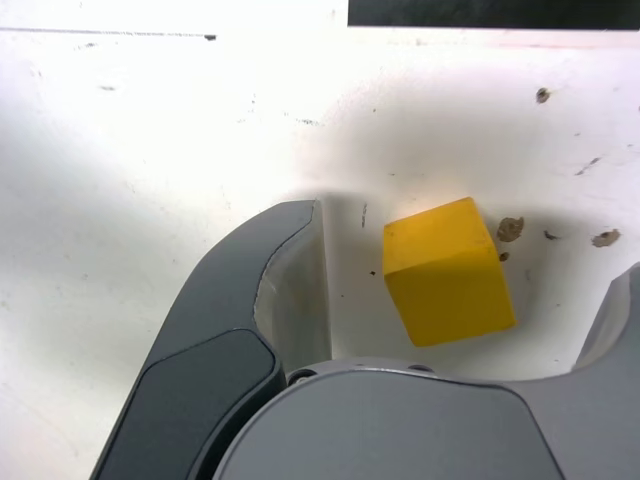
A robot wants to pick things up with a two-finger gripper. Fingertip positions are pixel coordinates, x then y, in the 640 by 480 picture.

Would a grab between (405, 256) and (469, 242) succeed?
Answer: No

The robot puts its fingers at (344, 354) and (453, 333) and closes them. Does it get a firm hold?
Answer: No

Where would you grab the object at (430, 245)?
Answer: [[372, 278], [516, 238]]

